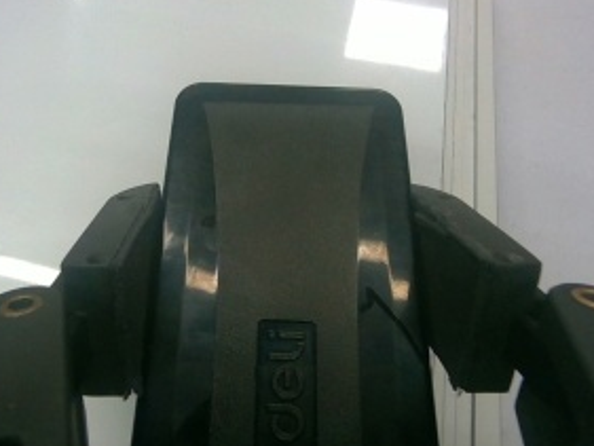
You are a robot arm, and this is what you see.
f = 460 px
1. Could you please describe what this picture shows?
A robot gripper's two dark fingers hold a black object with rounded corners, in front of a pale, glossy surface with a light-coloured strip along its right edge.
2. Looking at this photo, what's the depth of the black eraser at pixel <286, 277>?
Roughly 8.2 centimeters from the viewpoint.
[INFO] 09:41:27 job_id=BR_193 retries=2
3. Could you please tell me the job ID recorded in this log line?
The job ID is BR_193.
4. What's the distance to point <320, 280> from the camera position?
8.3 centimeters from the camera.
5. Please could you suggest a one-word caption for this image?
Gripper
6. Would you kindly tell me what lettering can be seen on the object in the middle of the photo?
It has the word "deli" on it, running sideways.
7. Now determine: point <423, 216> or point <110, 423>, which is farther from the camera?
Point <110, 423>, by depth.
